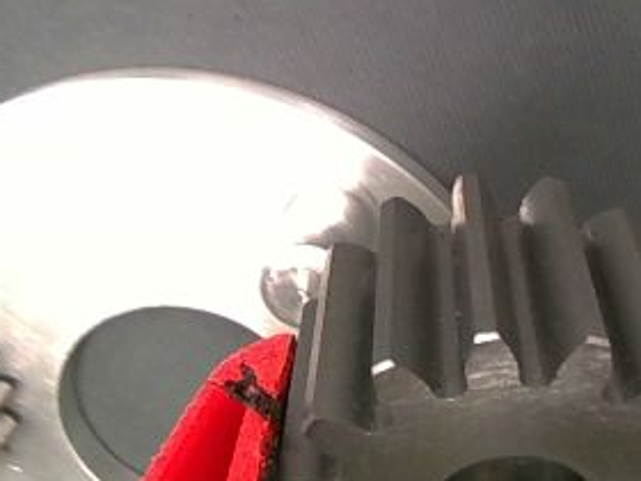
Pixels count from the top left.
[request] Check: the plate at (113, 239) nearer than 290 millimeters to camera?
[reply] yep
[request] Which is farther from the spot the photo was taken from, the spot at (323, 214) or the spot at (88, 470)? Tell me briefly.
[reply] Looks like the spot at (88, 470).
[request] What distance is there between the spot at (294, 243) and the plate at (113, 239)? Use millimeters. A rough figure will do. Answer in a sentence.
[reply] I'd say 32 millimeters.
[request] Could you estimate how far the spot at (294, 243) is from the camera? Use millimeters. A rough figure will do. Tell me briefly.
[reply] Approximately 156 millimeters.
